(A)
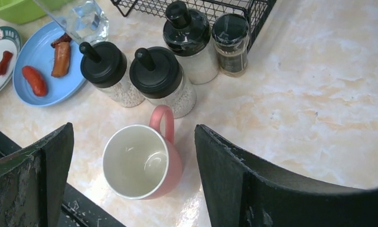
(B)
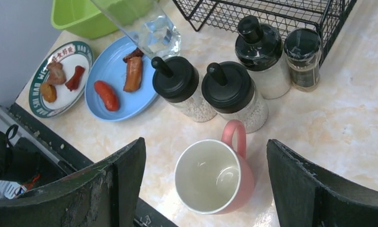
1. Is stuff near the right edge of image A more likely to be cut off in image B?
yes
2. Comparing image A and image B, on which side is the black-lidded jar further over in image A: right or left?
left
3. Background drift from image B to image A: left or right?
left
